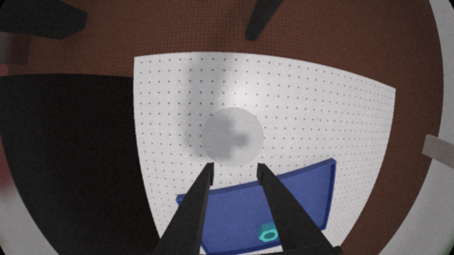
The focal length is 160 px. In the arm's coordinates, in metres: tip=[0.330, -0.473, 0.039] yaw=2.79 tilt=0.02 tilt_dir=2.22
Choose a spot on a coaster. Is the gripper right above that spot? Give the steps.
Coaster: at (233, 137)
Going straight down, the gripper lands at: (231, 142)
Gap right in the picture ≈ 0.001 m
Gap up in the picture ≈ 0.008 m
Picture right, in the arm's axes = (cos(yaw), sin(yaw)) = (cos(2.79), sin(2.79)) = (-0.939, 0.344)
Picture up, in the arm's axes = (-sin(yaw), cos(yaw)) = (-0.344, -0.939)
Move = gap right · picture right + gap up · picture up = 0.001 · (-0.939, 0.344) + 0.008 · (-0.344, -0.939) = (-0.004, -0.007) m
Target = tip + move = (0.330, -0.473) + (-0.004, -0.007) = (0.326, -0.480) m
Length of the move = √((-0.004)² + (-0.007)²) = 0.008 m
Lined up (within 0.02 m)? 0.008 < 0.02, so yes
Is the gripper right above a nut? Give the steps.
Nut: at (267, 229)
Going straight down, the gripper lands at: (231, 142)
Gap right in the picture ≈ 0.075 m
Gap up in the picture ≈ -0.179 m
Picture right, in the arm's axes = (cos(yaw), sin(yaw)) = (cos(2.79), sin(2.79)) = (-0.939, 0.344)
Picture up, in the arm's axes = (-sin(yaw), cos(yaw)) = (-0.344, -0.939)
Move = gap right · picture right + gap up · picture up = 0.075 · (-0.939, 0.344) + (-0.179) · (-0.344, -0.939) = (-0.009, 0.194) m
Target = tip + move = (0.330, -0.473) + (-0.009, 0.194) = (0.321, -0.279) m
Length of the move = √((-0.009)² + 0.194²) = 0.194 m
Lined up (within 0.02 m)? 0.194 ≥ 0.02, so no
